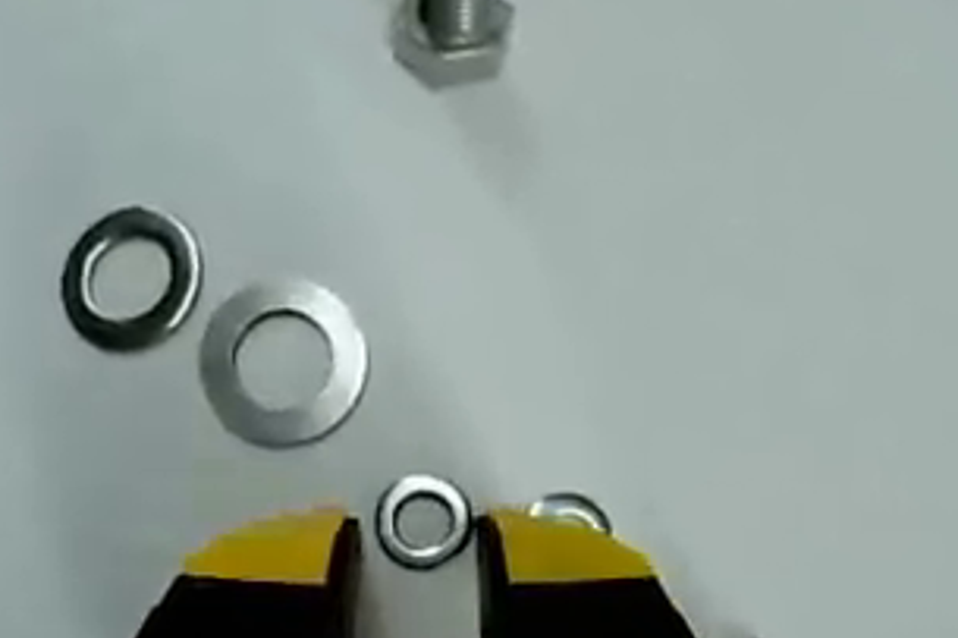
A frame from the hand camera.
Seen from behind a backlit sign showing this photo, does the small washer at (416, 491) appear to the right or left of the grey washer at (255, 422)? -> Left.
Taking x to grow rightward, would the offset dx = x_object - x_centre for the grey washer at (255, 422) be negative or positive? -> Negative.
